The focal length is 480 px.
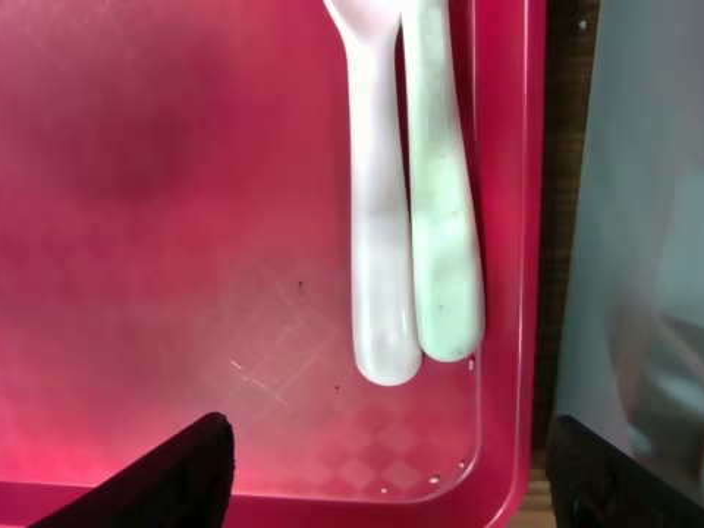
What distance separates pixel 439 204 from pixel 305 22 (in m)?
0.06

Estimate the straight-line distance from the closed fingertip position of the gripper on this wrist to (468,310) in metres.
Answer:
0.06

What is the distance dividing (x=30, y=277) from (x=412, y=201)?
5.76 inches

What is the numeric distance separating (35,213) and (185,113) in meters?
0.07

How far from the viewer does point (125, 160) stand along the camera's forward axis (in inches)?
6.25

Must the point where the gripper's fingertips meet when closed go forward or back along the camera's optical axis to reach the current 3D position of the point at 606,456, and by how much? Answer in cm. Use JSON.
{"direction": "back", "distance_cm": 2.4}

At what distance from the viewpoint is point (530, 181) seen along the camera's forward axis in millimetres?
120

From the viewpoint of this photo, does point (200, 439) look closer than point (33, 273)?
Yes

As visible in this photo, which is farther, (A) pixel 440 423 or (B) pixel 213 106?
(A) pixel 440 423

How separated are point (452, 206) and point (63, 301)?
5.84 inches

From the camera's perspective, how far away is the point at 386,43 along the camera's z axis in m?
0.12

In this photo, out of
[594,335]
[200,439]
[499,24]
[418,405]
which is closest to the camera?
[200,439]

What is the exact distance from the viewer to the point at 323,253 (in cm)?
15.5

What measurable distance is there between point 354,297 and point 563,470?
0.269 ft

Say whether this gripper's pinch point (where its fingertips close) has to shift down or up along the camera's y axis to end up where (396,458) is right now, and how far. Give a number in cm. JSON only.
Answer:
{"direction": "down", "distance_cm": 3.8}

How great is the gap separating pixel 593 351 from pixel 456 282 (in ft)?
0.17

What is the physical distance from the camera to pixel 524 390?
14.2 centimetres

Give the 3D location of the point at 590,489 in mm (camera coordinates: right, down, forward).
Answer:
(38, 36, 72)

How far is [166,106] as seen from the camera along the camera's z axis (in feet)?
0.49

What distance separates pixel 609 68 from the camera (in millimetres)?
119

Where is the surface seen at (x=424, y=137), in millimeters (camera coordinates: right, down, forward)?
(20, -34, 127)

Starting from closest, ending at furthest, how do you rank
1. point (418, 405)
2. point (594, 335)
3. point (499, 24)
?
point (499, 24), point (594, 335), point (418, 405)

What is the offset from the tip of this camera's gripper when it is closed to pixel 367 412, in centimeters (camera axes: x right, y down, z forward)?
(-0.1, 1.9, 7.8)

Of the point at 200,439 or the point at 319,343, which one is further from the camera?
the point at 319,343

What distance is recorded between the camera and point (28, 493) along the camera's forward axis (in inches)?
8.87

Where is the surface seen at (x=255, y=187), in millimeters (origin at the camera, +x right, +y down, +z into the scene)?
(-30, -24, 152)

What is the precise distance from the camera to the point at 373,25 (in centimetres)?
12.1
